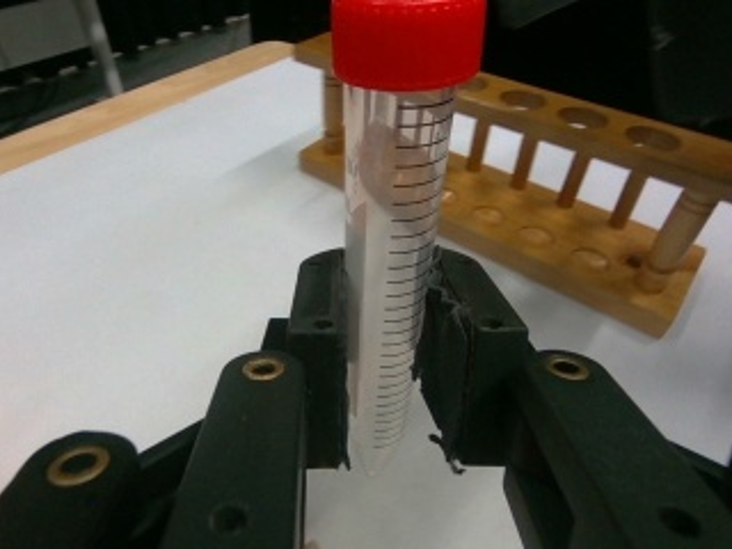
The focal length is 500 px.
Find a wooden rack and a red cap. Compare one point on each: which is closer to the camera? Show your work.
Wooden rack: at (623, 266), depth ≈ 25.7 cm
Red cap: at (408, 42), depth ≈ 5.9 cm
Comparison: 5.9 < 25.7
Closer: red cap
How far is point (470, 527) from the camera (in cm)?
17.9
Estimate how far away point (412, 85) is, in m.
0.061
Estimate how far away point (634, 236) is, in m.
0.274
